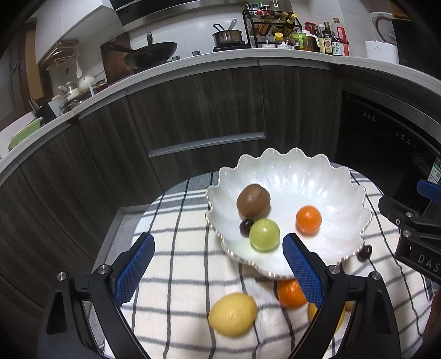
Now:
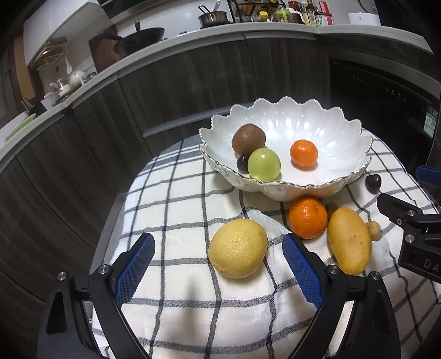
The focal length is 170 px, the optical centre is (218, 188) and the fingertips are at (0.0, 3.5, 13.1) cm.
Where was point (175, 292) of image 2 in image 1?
[180, 337]
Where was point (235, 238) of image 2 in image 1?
[231, 315]
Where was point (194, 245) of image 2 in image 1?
[196, 302]
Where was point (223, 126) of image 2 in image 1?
[229, 179]
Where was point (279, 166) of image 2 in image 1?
[279, 237]
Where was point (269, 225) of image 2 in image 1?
[261, 294]
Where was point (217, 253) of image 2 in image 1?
[215, 323]
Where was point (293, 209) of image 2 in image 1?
[283, 286]
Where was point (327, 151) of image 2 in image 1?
[327, 212]
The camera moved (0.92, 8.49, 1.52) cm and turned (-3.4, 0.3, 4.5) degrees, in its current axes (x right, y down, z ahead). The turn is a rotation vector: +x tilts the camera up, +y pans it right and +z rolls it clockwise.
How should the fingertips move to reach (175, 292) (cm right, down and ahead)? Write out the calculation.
Same point in image 1: (180, 337)
Lens distortion: too large to triangulate
Depth by eye ~ 15.8 cm
Right of the camera ~ -4.7 cm
Down from the camera ~ 11.5 cm
Offset = (right, down, depth) - fingertips = (-4.7, 11.5, 15.8) - (0.0, 3.5, 13.1) = (-4.7, 8.0, 2.7) cm
If I closed now, would that point be between the fingertips? no
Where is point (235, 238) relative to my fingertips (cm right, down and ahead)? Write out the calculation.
Same point in image 1: (231, 315)
Lens distortion: too large to triangulate
Depth by eye ~ 13.8 cm
Right of the camera ~ 1.5 cm
Down from the camera ~ 4.2 cm
Offset = (right, down, depth) - fingertips = (1.5, 4.2, 13.8) - (0.0, 3.5, 13.1) = (1.5, 0.7, 0.7) cm
If I closed now, would that point be between the fingertips? maybe
